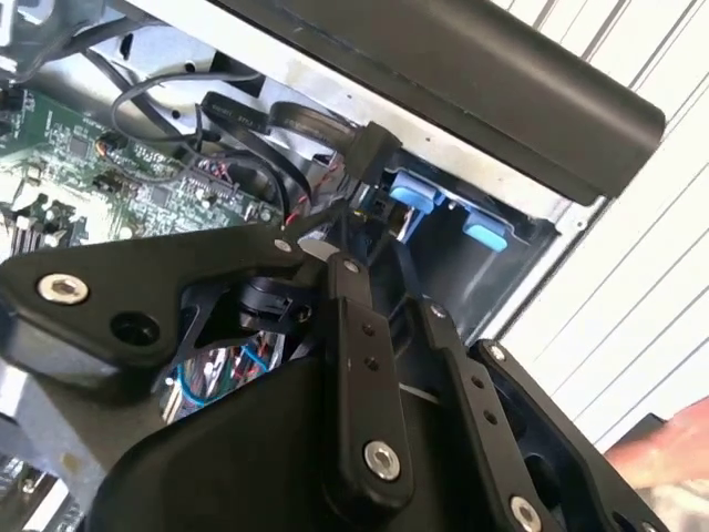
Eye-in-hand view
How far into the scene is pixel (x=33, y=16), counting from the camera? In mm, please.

145 millimetres

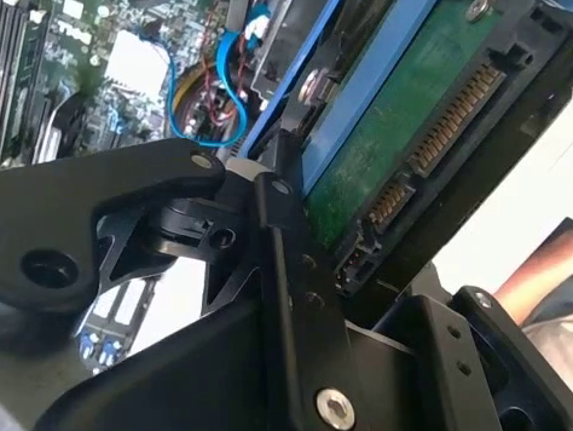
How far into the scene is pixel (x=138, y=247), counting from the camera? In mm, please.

103 millimetres

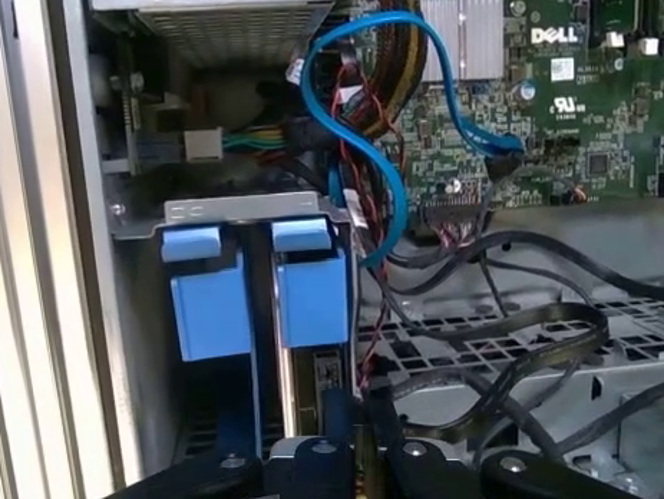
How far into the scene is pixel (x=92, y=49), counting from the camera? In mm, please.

144 millimetres

